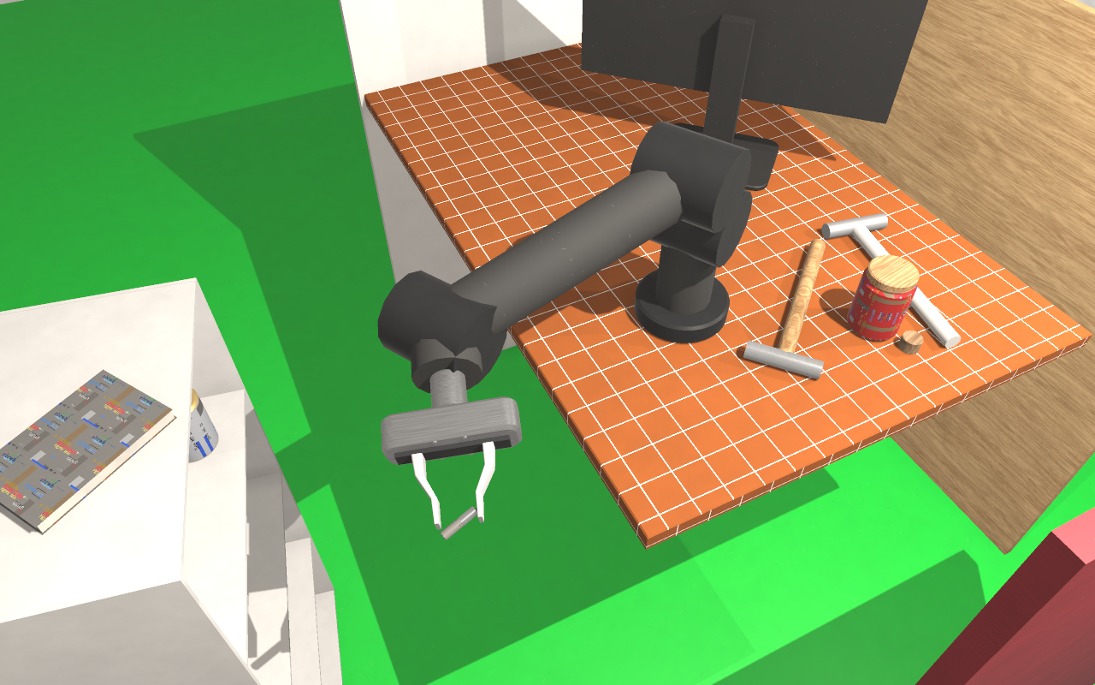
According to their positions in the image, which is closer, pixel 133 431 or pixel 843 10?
pixel 133 431

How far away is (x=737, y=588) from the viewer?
6.337 feet

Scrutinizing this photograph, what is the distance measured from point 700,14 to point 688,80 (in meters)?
0.123

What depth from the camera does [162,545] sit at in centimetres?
88.9

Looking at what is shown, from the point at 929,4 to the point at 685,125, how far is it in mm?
597

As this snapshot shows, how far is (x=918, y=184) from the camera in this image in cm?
185.2

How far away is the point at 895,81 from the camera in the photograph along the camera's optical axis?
1.312m

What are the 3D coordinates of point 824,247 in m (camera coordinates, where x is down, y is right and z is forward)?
(-0.157, 0.461, 1.319)

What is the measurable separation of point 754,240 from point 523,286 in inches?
22.41

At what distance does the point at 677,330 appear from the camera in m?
1.176

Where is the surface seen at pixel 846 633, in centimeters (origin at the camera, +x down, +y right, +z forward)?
(68.0, 70.0, 185.3)

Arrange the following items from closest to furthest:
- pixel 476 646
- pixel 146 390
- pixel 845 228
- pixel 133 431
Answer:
pixel 133 431, pixel 146 390, pixel 845 228, pixel 476 646

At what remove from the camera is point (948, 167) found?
5.773 ft

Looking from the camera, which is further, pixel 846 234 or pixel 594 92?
pixel 594 92

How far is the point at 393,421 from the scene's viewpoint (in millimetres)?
891

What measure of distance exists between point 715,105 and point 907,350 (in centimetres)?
55.6

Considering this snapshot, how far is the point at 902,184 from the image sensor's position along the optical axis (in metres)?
1.895
